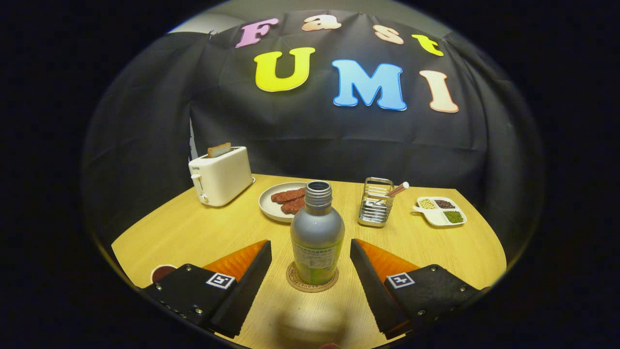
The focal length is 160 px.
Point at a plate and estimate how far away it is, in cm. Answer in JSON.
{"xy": [271, 203], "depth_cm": 43.9}
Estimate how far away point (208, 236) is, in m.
0.313
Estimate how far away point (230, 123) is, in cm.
76.4
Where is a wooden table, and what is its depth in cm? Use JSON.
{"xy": [436, 247], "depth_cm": 24.2}
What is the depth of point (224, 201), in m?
0.443
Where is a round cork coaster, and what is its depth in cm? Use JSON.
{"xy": [311, 288], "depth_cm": 20.0}
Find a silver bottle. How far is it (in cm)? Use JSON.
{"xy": [317, 232], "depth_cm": 14.3}
